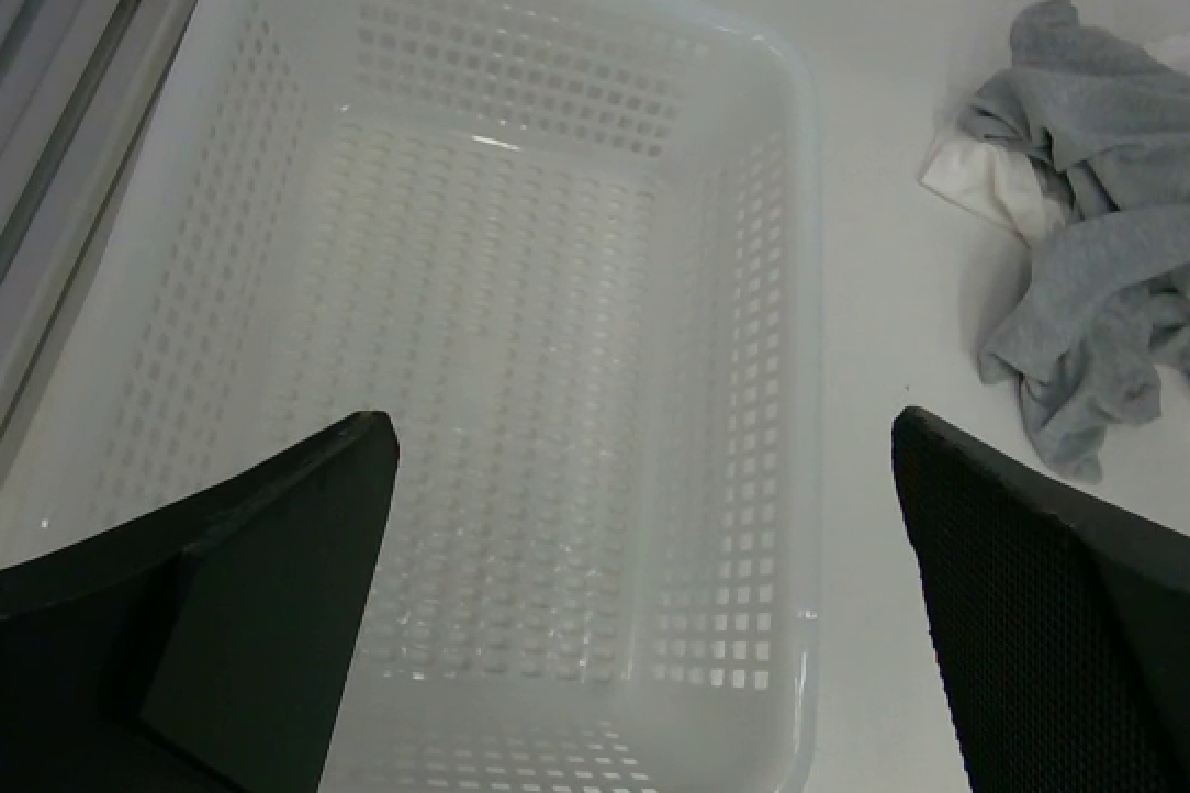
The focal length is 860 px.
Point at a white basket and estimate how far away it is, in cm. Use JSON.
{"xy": [470, 185], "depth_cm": 44.7}
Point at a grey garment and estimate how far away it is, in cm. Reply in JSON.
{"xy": [1182, 264], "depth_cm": 50.1}
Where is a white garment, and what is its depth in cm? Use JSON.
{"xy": [982, 176], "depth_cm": 54.1}
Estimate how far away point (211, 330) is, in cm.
34.5
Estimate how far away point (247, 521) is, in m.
0.096
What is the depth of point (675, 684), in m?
0.360
